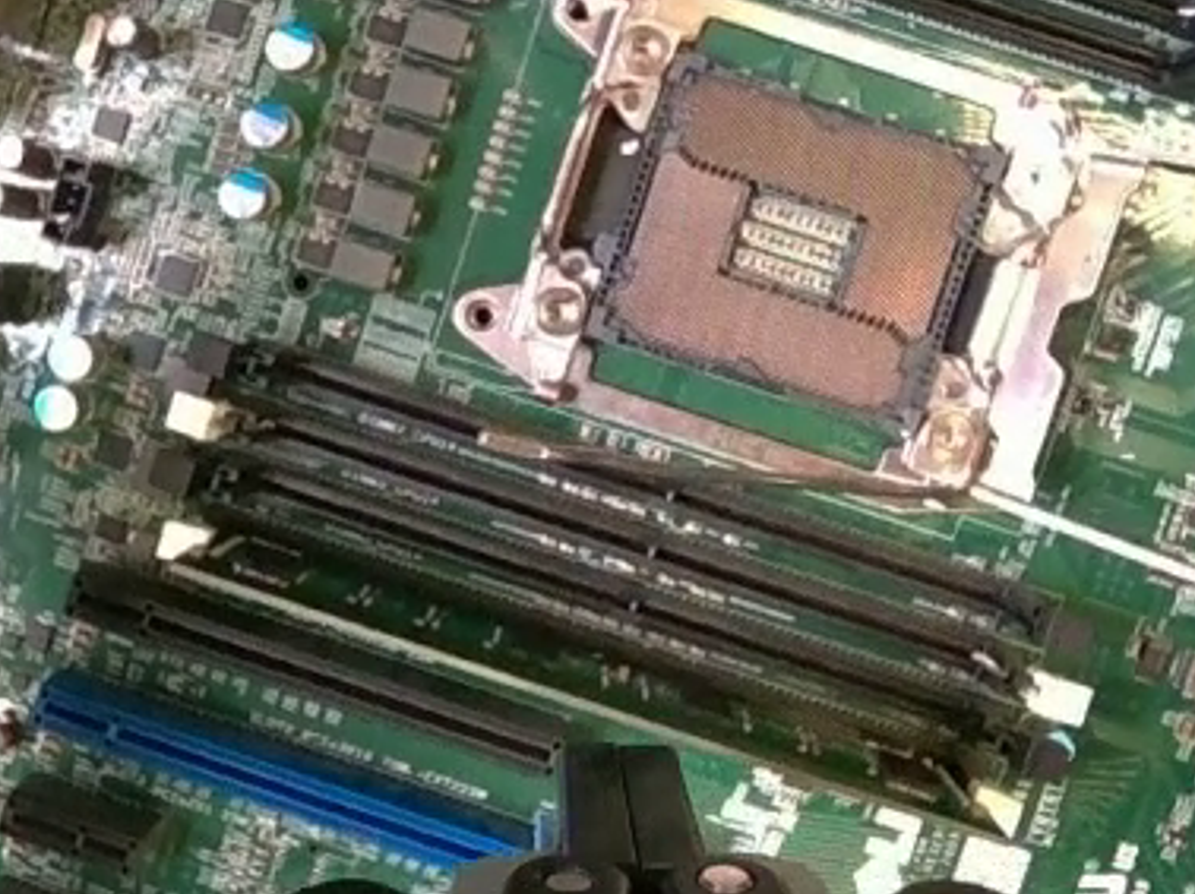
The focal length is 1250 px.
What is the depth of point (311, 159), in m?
0.219
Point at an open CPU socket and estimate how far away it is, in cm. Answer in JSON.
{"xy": [801, 232], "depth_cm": 21.6}
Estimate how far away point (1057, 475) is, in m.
0.216
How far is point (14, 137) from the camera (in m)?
0.211
